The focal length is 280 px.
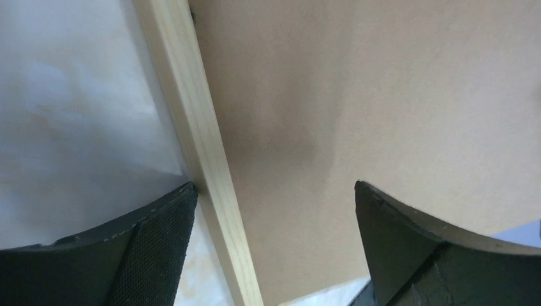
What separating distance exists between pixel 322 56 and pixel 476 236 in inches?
4.79

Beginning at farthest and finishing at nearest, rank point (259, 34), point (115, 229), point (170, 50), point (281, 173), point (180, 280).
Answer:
point (281, 173) > point (180, 280) > point (259, 34) > point (170, 50) > point (115, 229)

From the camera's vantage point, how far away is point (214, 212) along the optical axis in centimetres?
15.2

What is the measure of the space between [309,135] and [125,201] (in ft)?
0.372

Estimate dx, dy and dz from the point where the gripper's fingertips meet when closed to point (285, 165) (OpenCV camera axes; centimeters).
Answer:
(0.7, -1.1, 3.7)

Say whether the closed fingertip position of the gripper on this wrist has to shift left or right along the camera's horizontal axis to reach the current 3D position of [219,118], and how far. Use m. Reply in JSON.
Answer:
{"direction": "left", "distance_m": 0.029}

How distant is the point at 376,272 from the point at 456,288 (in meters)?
0.053

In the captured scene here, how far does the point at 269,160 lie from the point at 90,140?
3.84 inches

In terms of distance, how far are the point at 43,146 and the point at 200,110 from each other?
0.195ft

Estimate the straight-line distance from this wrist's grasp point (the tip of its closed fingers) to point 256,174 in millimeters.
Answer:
27

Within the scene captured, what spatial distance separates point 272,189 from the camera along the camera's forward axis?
0.618ft

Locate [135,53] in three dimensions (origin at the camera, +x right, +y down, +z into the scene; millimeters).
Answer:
(-59, -42, 115)

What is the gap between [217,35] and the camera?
4.95 inches

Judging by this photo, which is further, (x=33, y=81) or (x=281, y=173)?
(x=281, y=173)

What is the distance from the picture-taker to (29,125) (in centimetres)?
9.5

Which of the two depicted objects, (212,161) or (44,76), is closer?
(44,76)

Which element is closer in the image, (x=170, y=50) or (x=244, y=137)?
(x=170, y=50)

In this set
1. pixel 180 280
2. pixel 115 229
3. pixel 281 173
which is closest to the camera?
pixel 115 229

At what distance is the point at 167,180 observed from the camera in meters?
0.140

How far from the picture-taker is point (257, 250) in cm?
20.5

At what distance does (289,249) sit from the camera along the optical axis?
22.5 centimetres

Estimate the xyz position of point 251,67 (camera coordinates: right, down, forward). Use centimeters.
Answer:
(-1.2, -4.4, 14.2)

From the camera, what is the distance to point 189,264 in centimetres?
16.3

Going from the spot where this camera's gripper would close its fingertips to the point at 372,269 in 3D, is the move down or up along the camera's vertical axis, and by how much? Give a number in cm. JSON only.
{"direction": "down", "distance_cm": 3.2}

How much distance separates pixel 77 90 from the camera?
10.3 cm

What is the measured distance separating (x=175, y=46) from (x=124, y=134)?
0.146 ft

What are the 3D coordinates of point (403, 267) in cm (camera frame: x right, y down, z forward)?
(4.4, 3.9, 9.3)
